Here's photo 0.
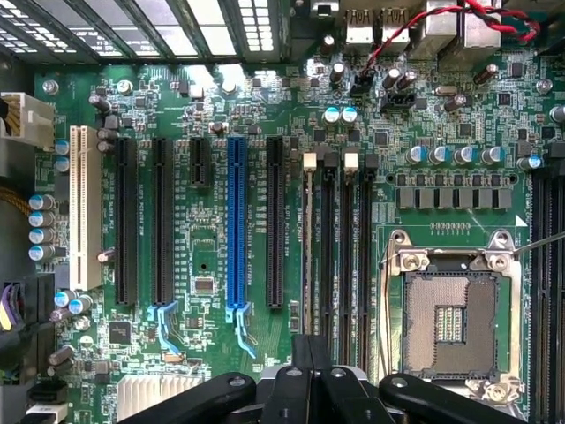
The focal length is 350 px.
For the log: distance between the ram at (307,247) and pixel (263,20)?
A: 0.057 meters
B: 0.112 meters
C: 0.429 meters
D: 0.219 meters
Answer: B: 0.112 meters
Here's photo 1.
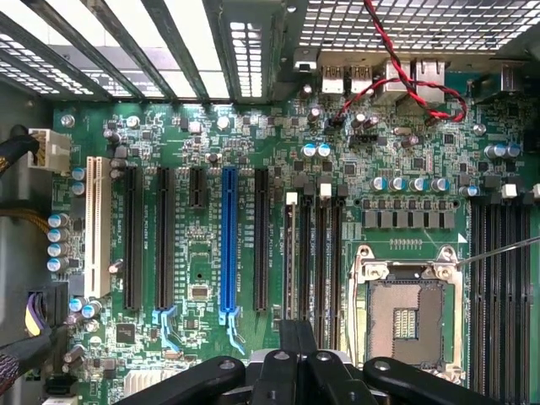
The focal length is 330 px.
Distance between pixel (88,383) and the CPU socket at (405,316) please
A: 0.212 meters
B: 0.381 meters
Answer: A: 0.212 meters
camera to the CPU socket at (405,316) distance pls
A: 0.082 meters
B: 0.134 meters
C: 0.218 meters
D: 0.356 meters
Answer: C: 0.218 meters
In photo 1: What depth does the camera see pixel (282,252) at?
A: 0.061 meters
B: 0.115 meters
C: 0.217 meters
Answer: C: 0.217 meters
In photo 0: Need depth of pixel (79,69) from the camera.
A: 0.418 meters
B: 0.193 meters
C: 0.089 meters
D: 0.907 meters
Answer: B: 0.193 meters
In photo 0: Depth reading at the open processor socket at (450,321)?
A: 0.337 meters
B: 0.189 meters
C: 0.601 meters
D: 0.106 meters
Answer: B: 0.189 meters
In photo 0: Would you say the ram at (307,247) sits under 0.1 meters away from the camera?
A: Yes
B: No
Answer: B: No
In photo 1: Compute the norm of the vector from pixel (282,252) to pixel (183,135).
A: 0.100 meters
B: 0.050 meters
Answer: A: 0.100 meters
